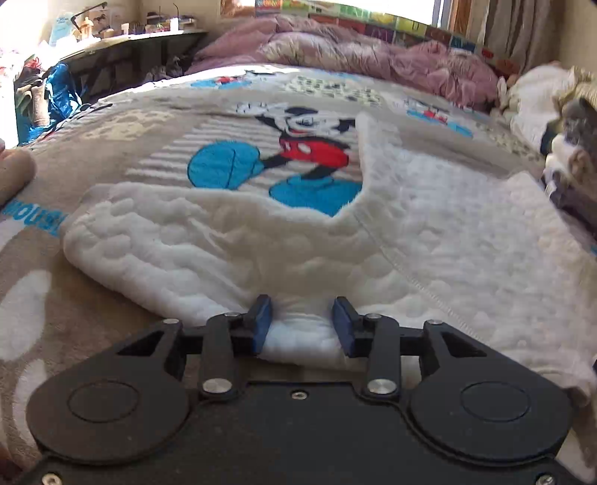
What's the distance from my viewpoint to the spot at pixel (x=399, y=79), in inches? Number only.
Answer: 46
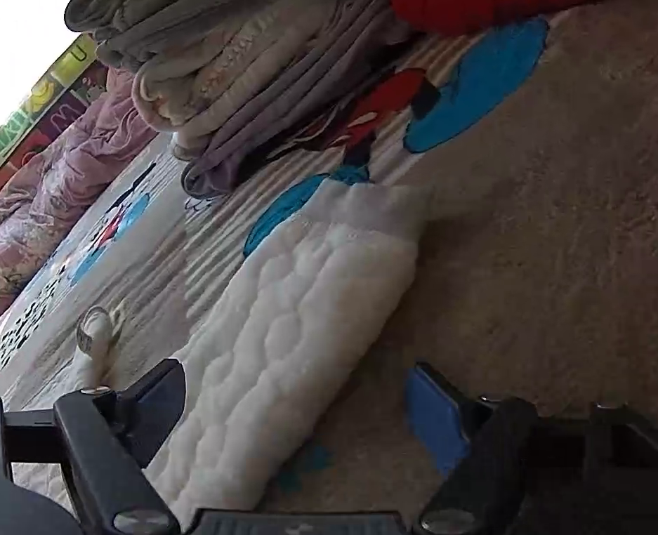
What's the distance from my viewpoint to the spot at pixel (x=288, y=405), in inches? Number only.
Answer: 6
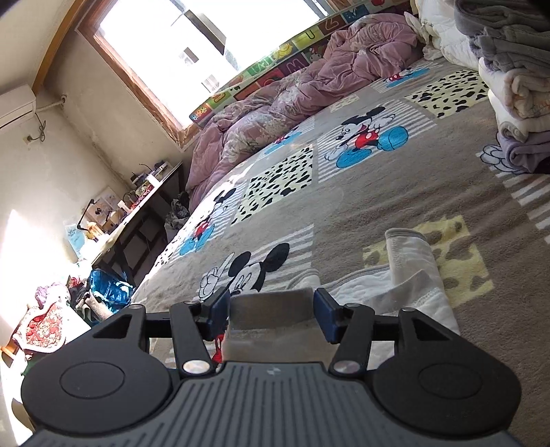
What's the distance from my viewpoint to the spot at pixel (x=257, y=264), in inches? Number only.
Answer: 18
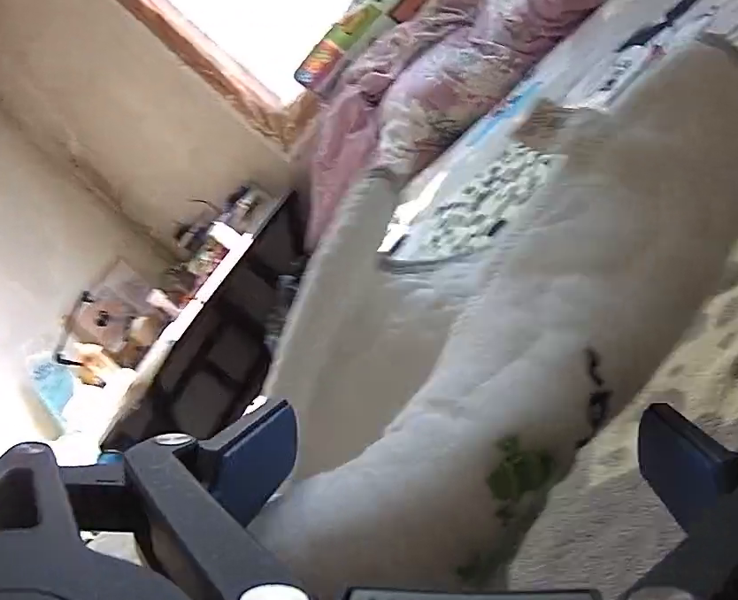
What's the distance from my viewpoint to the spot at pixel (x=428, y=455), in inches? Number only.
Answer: 5
